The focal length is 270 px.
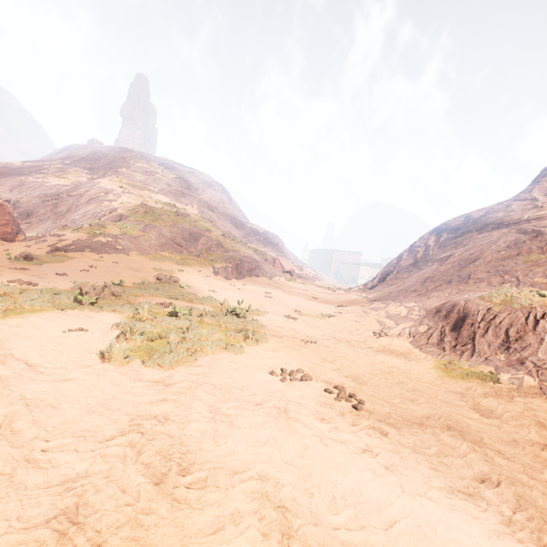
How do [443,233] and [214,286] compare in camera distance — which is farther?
[443,233]

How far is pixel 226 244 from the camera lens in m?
31.8

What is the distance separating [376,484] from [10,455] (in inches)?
137

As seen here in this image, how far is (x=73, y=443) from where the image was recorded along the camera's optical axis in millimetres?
2729

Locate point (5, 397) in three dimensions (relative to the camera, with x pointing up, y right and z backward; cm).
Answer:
(-147, -316, -322)

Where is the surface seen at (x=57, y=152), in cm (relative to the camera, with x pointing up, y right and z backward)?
(3112, -5553, -7038)

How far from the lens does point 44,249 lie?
1700cm

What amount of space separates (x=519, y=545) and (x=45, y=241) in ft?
77.0

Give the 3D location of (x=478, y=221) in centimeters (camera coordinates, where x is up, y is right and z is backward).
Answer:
(489, 1937, -2588)

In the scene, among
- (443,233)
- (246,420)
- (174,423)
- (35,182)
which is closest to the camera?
(174,423)

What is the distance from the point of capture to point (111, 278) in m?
13.8

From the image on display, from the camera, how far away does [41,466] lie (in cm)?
241

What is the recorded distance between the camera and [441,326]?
9102mm

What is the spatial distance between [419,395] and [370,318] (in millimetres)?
6845

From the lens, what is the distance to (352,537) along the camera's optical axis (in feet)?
7.29

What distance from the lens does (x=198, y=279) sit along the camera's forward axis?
18703mm

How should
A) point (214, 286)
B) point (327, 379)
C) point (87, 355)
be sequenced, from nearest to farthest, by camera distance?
1. point (87, 355)
2. point (327, 379)
3. point (214, 286)

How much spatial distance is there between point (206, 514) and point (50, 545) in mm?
1019

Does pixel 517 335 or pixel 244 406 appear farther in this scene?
pixel 517 335

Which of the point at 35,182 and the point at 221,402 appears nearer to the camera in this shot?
the point at 221,402

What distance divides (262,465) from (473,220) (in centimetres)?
3220

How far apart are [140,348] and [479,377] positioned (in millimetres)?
7479

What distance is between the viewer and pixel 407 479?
3010 mm
